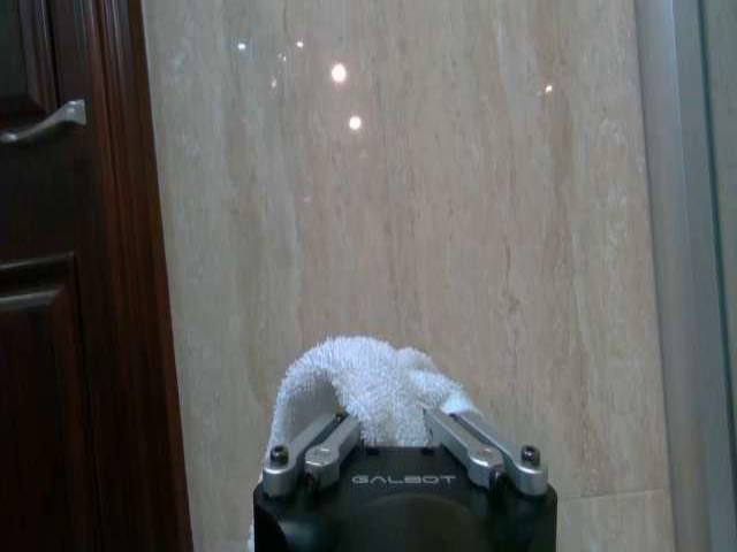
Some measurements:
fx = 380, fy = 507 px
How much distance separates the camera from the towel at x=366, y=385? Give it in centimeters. around 16.1 cm
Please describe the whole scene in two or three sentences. A black and silver gripper marked "GALBOT" holds a white terry towel in front of a glossy beige, stone-like surface that reflects several small lights. Dark reddish-brown wooden panelling with a metal handle stands on the left. A grey vertical frame runs along the right side.
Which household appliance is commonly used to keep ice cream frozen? A freezer
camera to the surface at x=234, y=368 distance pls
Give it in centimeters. around 39.7 cm
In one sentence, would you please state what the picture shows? The picture shows a robotic gripper holding a white towel before a shiny beige surface, with dark wooden panelling to the left.
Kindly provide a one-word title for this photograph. Towel
